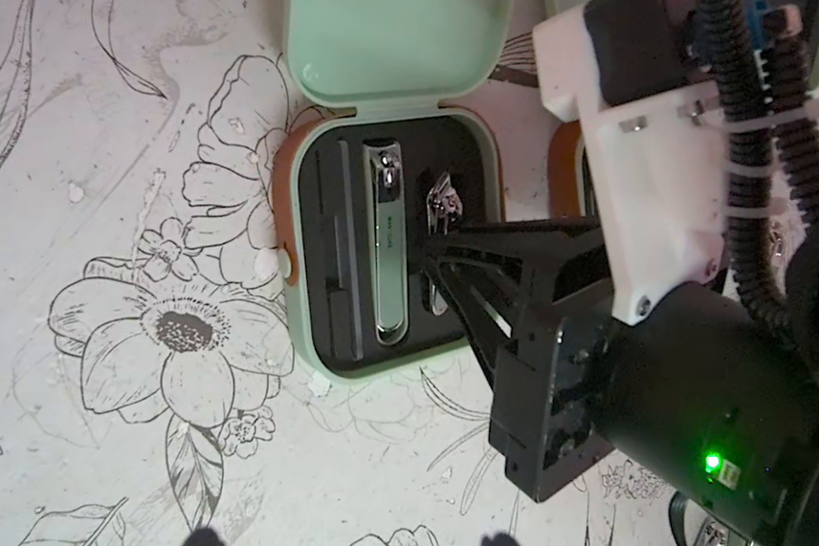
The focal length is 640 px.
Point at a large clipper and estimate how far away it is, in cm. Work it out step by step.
Location: (388, 248)
Opposite edges: (384, 145), (390, 341)
Apparent size = √((390 − 384)² + (341 − 145)²) = 196 px
Real size ≈ 8.2 cm
Depth = focal length × real size / apparent size = 640 × 8.2 / 196 = 26.8 cm
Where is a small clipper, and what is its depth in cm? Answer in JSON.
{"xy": [443, 209], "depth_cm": 30.0}
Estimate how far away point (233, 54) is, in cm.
26.5
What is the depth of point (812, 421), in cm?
16.2
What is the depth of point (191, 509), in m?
0.265
